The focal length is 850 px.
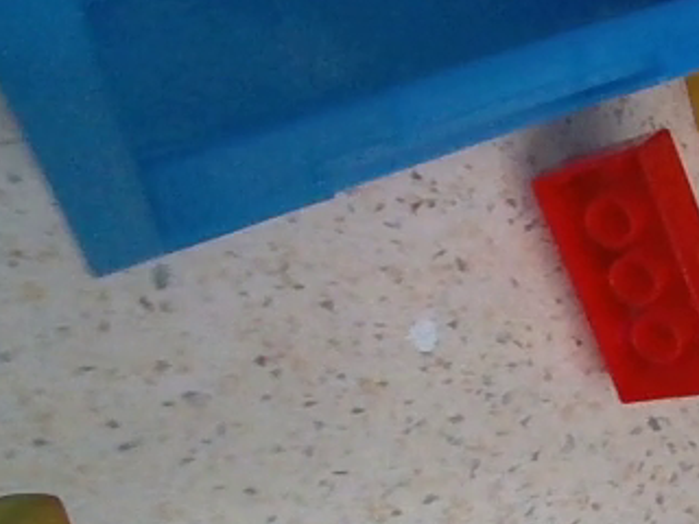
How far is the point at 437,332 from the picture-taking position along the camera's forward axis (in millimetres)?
213

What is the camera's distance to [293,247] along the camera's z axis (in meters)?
0.204

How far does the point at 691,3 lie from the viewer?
167 mm

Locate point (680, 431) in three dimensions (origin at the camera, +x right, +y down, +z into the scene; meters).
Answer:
(0.093, 0.048, 0.231)

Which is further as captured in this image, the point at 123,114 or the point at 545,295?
the point at 545,295

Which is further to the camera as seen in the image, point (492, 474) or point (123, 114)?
point (492, 474)

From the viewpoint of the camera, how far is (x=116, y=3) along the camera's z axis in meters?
0.192

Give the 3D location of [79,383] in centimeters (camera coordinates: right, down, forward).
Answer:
(-5.7, 2.6, 19.4)

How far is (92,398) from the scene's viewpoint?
0.194 m

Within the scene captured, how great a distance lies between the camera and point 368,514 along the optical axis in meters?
0.210

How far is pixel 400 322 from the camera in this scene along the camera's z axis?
0.690 ft

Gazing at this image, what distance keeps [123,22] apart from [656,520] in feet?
0.613

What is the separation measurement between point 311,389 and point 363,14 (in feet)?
0.297

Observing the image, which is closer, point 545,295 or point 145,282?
point 145,282

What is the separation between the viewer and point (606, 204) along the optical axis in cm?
20.1

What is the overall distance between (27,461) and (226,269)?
0.187 ft

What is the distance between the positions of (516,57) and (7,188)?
0.359 ft

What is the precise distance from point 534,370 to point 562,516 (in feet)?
0.133

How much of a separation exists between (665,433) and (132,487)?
0.456ft

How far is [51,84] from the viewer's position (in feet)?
0.395

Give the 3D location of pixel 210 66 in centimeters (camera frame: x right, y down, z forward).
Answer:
(-3.1, -4.4, 19.7)
